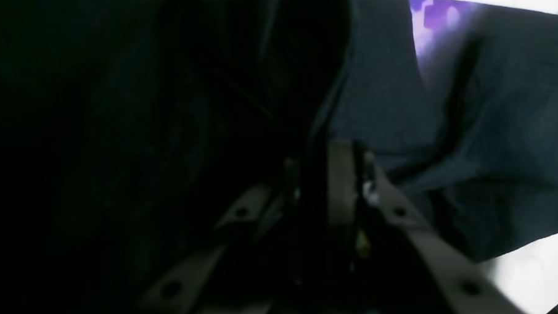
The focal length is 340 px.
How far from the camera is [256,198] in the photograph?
0.095 metres

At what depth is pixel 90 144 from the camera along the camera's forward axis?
11.5cm

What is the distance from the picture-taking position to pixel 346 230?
0.093 m

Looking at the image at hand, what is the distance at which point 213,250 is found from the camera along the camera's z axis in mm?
75

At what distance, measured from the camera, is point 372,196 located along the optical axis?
0.295 ft

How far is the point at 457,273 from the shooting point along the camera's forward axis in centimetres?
6.1

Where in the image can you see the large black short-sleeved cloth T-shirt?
(509, 125)

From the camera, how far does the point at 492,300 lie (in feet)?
0.179
